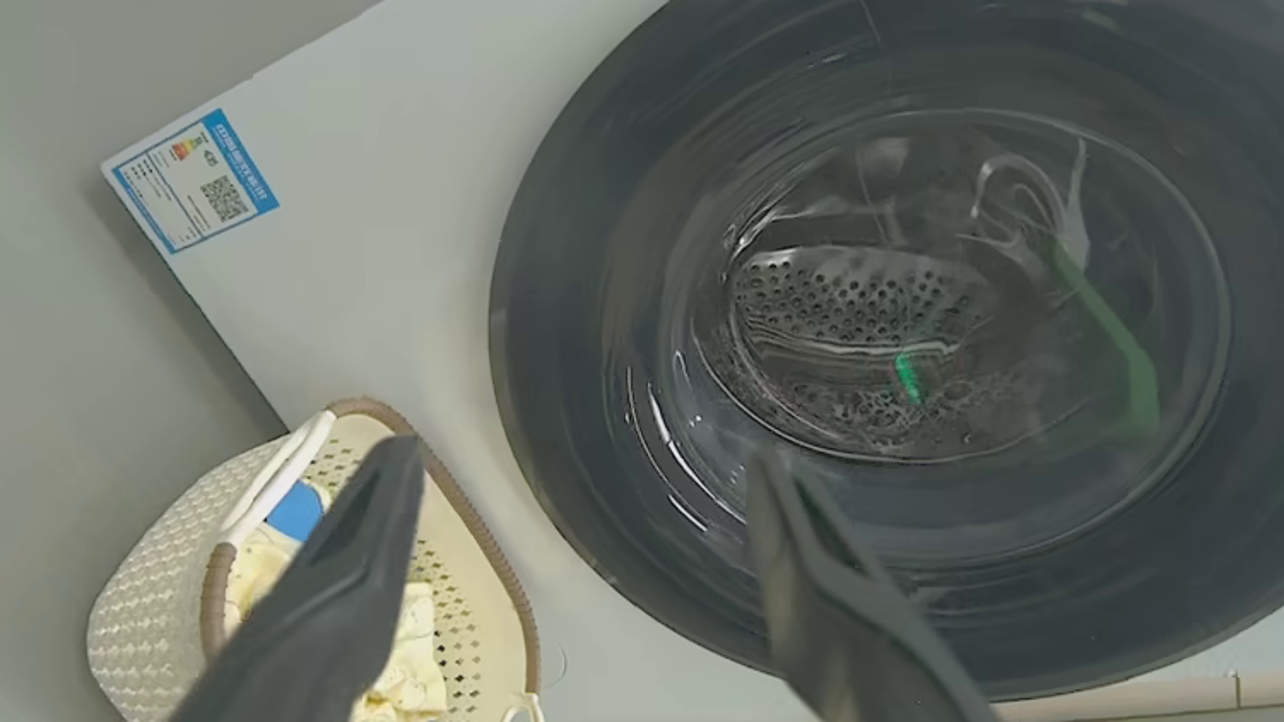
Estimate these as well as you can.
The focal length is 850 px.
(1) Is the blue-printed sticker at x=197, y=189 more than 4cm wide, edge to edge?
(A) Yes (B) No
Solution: (A) Yes
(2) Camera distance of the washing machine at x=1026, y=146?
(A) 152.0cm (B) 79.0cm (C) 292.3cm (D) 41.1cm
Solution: (D) 41.1cm
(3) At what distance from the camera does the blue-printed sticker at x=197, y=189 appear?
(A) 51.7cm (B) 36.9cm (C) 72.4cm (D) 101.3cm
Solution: (A) 51.7cm
